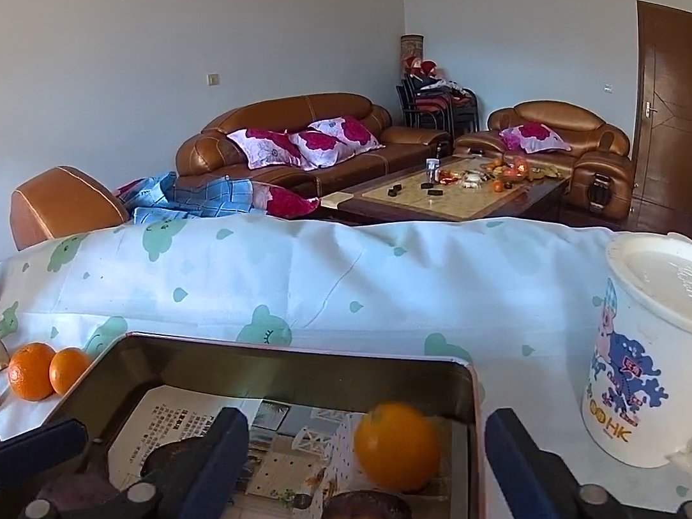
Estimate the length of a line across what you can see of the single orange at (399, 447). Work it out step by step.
True size ≈ 3.8 cm
Edges: (353, 447), (442, 447)
Size in pixels = 442 - 353 = 89 px
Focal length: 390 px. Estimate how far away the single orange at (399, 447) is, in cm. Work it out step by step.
Depth = focal length · true size / size in pixels = 390 · 3.8 / 89 = 16.7 cm
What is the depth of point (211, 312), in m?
0.28
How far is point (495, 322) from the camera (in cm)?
24.1
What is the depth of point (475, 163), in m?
2.07
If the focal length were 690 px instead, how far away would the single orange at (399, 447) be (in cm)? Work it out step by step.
Depth = focal length · true size / size in pixels = 690 · 3.8 / 89 = 29.5 cm
